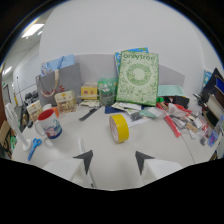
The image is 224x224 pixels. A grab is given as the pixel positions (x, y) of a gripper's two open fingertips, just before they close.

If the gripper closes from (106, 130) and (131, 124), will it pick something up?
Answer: Yes

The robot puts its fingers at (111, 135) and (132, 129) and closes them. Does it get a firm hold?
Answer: Yes

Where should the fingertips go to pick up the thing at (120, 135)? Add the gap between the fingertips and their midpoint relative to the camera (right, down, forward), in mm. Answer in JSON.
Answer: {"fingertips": [[106, 129], [129, 122]], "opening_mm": 75, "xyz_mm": [19, 40, 254]}

